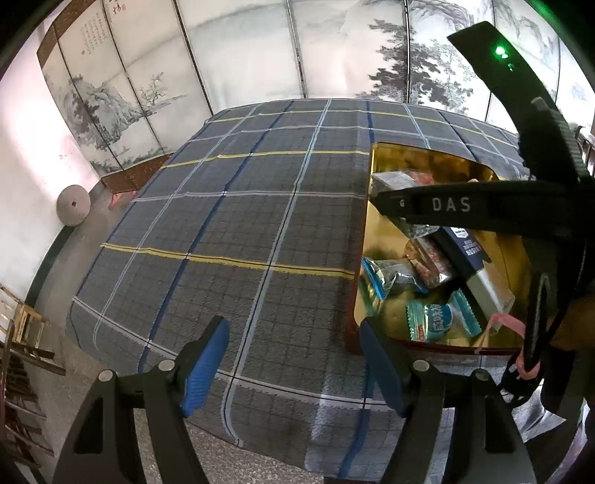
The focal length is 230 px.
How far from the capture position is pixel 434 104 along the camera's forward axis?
2.418 ft

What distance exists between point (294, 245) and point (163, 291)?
0.154m

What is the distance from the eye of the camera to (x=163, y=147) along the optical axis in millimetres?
1208

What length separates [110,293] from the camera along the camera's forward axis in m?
0.233

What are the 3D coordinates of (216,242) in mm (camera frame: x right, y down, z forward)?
(-89, -18, 252)

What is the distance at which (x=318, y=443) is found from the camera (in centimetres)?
12.3

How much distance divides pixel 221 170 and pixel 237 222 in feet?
0.465

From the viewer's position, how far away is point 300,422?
135 millimetres

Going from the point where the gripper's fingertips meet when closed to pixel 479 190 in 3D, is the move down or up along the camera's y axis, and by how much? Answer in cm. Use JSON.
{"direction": "up", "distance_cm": 5.9}

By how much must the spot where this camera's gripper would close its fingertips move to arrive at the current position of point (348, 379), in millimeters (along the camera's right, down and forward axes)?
(41, 56, 19)

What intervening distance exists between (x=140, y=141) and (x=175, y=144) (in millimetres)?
308

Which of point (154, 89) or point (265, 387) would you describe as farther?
point (154, 89)

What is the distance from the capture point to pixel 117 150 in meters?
1.205

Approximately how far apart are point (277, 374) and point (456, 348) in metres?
0.129

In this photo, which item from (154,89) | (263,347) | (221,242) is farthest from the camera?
(154,89)

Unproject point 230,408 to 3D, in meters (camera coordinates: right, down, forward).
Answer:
(-0.049, 0.119, 0.146)

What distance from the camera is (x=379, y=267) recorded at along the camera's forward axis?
17.9 centimetres

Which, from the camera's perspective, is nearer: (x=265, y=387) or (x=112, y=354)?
(x=265, y=387)

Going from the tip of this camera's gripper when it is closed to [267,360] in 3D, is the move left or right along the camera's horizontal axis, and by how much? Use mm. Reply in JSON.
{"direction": "left", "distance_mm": 20}

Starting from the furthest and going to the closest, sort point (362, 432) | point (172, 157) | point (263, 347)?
1. point (172, 157)
2. point (263, 347)
3. point (362, 432)

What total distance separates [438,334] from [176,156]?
1.827 feet

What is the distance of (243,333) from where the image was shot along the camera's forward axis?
0.184 metres

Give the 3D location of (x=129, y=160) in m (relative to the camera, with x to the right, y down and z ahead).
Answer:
(-1.251, -0.737, 1.294)

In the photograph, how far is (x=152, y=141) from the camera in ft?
3.807

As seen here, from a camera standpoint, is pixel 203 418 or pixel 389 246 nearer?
pixel 203 418

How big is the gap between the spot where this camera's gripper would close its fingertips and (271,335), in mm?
61

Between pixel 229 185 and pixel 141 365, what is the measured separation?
0.869 ft
